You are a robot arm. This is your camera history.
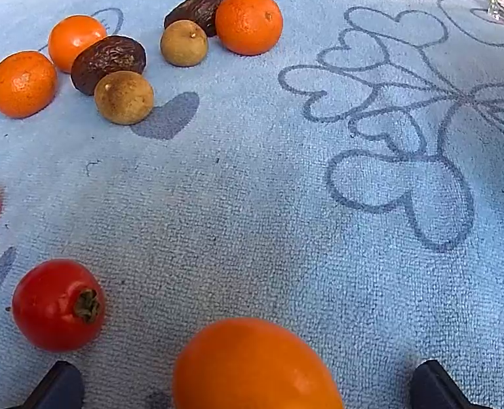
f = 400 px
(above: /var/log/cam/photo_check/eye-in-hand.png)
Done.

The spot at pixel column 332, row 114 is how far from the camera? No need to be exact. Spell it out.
Eighteen centimetres
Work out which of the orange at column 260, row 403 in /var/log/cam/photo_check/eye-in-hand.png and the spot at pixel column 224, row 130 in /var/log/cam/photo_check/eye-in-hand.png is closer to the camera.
The orange at column 260, row 403 in /var/log/cam/photo_check/eye-in-hand.png
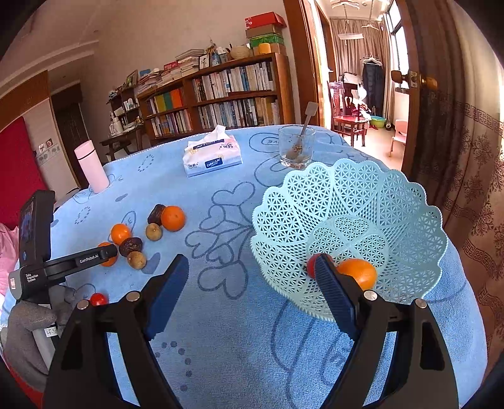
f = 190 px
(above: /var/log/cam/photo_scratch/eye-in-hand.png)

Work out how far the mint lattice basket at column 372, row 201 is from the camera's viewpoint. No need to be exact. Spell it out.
Twenty-three centimetres
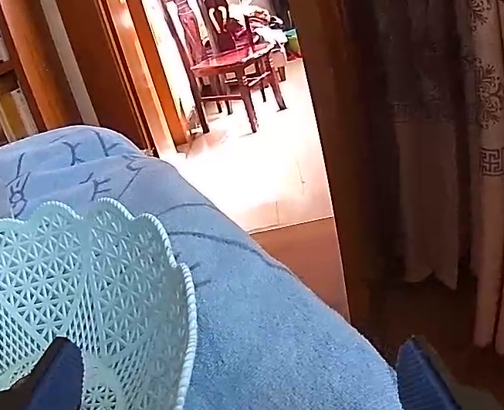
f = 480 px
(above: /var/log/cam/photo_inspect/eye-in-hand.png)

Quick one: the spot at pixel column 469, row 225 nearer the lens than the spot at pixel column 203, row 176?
Yes
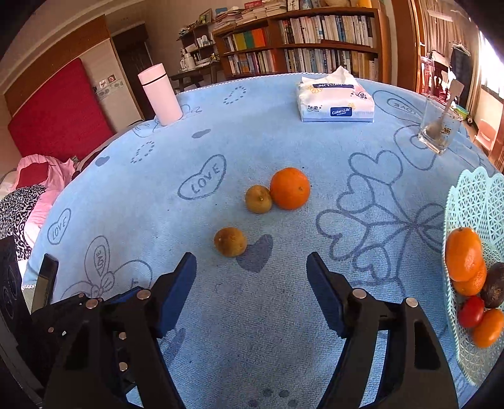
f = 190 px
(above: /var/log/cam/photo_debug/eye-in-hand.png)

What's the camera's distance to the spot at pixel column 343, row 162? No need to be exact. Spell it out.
Twenty-one centimetres
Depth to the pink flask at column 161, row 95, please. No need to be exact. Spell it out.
Thirty-seven centimetres
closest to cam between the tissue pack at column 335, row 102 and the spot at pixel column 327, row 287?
The spot at pixel column 327, row 287
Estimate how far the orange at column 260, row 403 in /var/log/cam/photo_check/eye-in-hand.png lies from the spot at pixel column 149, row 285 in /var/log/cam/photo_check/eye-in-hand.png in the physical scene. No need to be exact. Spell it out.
Six centimetres
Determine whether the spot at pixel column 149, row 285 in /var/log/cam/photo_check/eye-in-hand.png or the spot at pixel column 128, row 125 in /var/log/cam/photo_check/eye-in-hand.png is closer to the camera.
The spot at pixel column 149, row 285 in /var/log/cam/photo_check/eye-in-hand.png
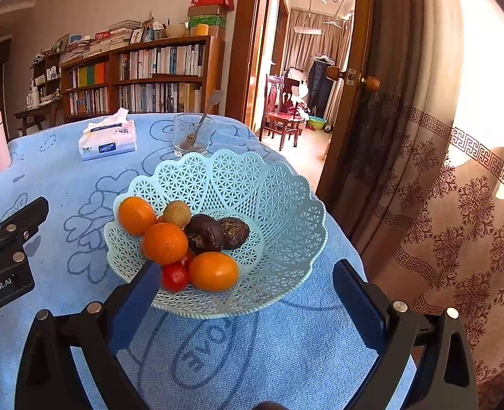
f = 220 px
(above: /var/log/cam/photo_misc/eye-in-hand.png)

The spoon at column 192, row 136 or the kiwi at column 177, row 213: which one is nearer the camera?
The kiwi
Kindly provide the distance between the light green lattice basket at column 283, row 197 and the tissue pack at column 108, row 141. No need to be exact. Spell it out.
Thirty-five centimetres
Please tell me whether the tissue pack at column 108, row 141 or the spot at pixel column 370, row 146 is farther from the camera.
The spot at pixel column 370, row 146
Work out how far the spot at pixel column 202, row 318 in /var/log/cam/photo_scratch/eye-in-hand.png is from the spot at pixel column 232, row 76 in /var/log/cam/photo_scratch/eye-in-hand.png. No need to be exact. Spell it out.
One hundred forty-six centimetres
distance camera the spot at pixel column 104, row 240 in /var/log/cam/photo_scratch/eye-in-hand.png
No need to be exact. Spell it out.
Twenty-eight centimetres
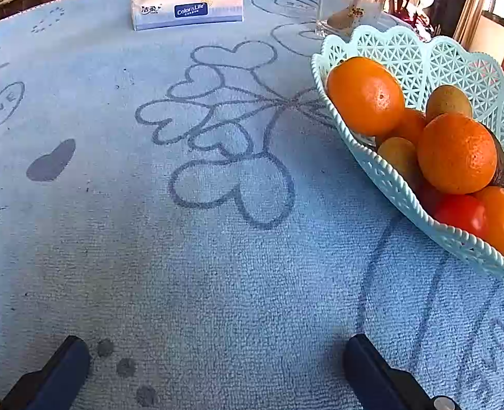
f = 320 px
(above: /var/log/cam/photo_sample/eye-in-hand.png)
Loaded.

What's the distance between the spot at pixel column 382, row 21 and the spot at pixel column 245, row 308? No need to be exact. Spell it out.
Forty-five centimetres
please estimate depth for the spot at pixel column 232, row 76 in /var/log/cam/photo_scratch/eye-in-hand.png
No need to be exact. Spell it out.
One hundred eighteen centimetres
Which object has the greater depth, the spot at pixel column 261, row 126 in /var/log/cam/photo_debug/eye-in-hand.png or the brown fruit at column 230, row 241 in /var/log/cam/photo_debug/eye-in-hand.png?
The spot at pixel column 261, row 126 in /var/log/cam/photo_debug/eye-in-hand.png
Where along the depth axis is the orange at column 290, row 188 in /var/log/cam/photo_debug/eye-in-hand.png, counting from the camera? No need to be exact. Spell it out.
Seventeen centimetres
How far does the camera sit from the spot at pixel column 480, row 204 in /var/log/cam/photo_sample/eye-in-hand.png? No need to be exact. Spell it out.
Eleven centimetres
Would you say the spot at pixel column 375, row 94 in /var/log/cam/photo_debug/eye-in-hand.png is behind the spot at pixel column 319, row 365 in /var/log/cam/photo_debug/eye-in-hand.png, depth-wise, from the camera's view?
Yes
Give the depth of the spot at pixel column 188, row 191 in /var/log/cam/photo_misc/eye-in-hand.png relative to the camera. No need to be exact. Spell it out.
Twenty-seven centimetres
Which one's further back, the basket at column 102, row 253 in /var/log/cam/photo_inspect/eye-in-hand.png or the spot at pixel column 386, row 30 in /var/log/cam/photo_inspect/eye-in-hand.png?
The spot at pixel column 386, row 30 in /var/log/cam/photo_inspect/eye-in-hand.png
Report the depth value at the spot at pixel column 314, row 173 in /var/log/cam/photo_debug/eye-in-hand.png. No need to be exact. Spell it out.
Twenty-one centimetres
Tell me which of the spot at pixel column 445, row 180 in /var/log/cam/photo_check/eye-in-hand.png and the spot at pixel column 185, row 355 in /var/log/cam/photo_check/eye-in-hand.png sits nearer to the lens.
The spot at pixel column 185, row 355 in /var/log/cam/photo_check/eye-in-hand.png
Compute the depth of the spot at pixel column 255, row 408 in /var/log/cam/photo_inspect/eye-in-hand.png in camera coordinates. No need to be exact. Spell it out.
Sixteen centimetres
